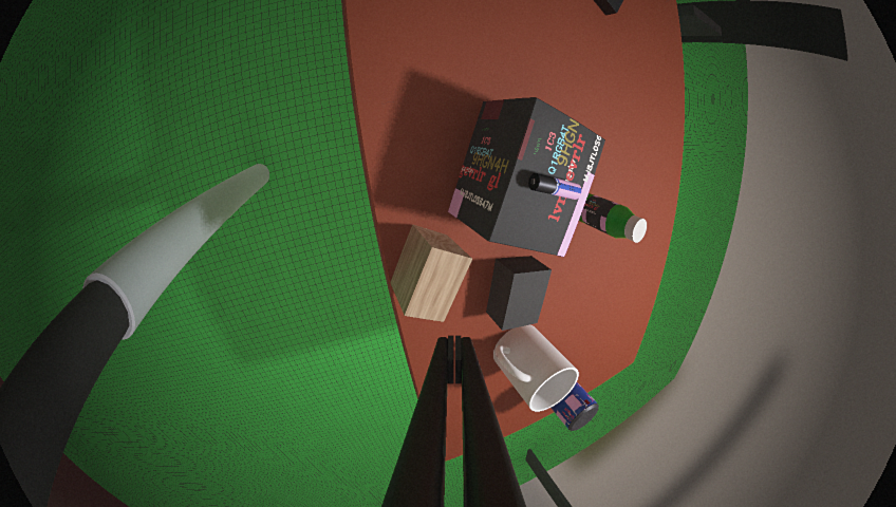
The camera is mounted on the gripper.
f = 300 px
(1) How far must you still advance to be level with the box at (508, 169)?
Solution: 6 in
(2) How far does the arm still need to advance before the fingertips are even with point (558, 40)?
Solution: 10 in
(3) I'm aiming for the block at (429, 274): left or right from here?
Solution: left
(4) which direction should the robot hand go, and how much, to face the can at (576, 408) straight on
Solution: 8 in to the right / 12 in down
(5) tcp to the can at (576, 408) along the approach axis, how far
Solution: 9 in
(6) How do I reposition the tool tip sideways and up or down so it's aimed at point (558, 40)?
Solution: 5 in to the right / 9 in up
